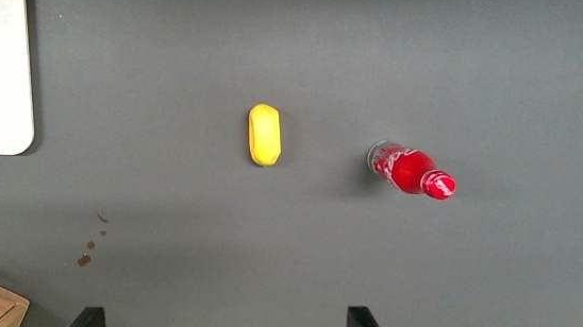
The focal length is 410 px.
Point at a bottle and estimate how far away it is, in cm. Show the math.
Location: (409, 169)
Opposite edges: (400, 188), (424, 153)
Apparent span = √((424 − 400)² + (188 − 153)²) = 42 px
Actual span ≈ 4.8 cm
Distance = focal length × actual span ÷ apparent span = 410 × 4.8 ÷ 42 = 46.9 cm
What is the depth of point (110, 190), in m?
0.594
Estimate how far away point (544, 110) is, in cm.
57.2
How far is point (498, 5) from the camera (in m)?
0.546
